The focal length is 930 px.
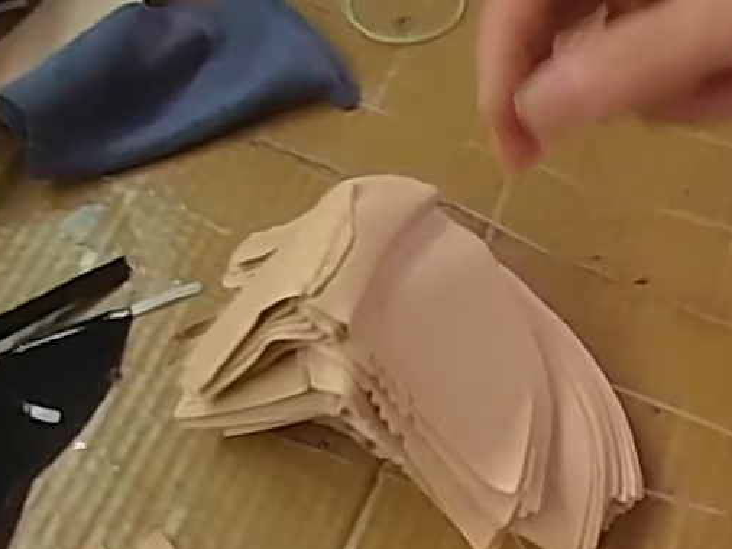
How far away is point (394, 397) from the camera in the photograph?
0.907 ft

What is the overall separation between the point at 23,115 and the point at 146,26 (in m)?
0.069

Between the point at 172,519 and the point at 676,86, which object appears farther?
the point at 172,519

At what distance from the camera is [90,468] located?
1.125 ft

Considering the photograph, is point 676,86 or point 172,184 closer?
point 676,86

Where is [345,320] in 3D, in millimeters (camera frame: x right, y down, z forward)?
(-6, 13, 265)

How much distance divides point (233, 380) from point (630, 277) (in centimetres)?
16.9

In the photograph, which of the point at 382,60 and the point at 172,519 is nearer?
the point at 172,519

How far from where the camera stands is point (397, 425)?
279 millimetres

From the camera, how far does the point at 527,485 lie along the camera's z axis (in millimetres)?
288

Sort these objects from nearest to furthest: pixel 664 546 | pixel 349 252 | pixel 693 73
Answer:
pixel 693 73 → pixel 349 252 → pixel 664 546

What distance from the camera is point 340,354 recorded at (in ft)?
0.892

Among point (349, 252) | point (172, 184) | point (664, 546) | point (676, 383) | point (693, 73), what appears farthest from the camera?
point (172, 184)

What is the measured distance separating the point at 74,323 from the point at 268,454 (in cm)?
9.7

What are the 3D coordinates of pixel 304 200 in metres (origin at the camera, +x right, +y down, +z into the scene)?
(-0.026, -0.031, 0.400)

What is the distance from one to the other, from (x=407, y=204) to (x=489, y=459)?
0.275 ft

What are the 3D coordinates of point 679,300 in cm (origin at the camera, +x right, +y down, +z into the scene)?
(12.2, 1.0, 36.6)

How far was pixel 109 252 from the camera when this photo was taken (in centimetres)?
38.8

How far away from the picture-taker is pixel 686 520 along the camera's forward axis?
0.321m

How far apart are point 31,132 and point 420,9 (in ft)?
0.628

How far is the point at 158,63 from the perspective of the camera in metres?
0.409

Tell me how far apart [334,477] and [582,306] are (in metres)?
0.118

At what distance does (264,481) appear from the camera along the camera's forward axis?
337mm
